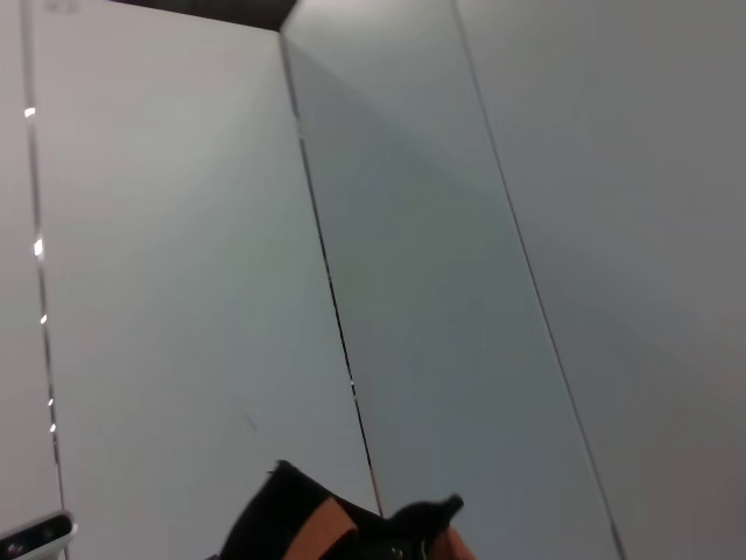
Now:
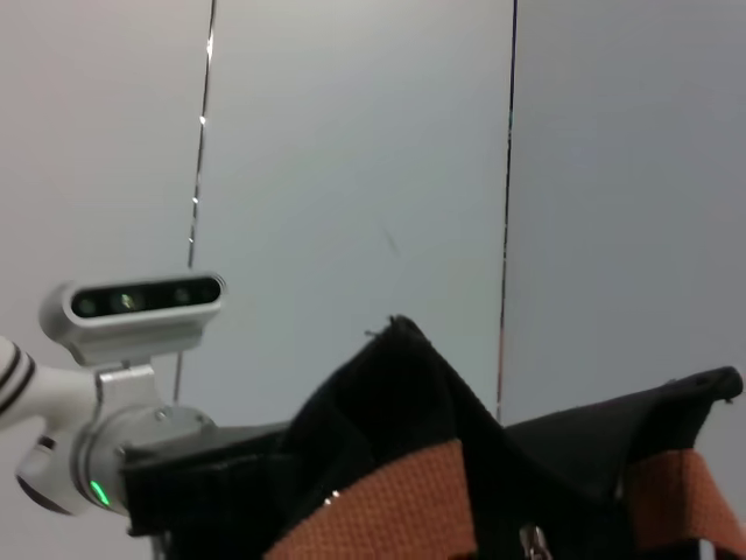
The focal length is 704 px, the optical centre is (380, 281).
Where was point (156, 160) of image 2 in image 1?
[4, 416]
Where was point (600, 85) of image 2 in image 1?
[389, 245]
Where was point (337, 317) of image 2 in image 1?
[216, 510]
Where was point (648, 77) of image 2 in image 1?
[422, 234]
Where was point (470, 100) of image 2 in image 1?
[287, 277]
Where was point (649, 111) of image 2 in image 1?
[431, 260]
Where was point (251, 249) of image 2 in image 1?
[117, 472]
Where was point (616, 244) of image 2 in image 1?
[439, 372]
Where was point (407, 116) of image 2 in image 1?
[235, 306]
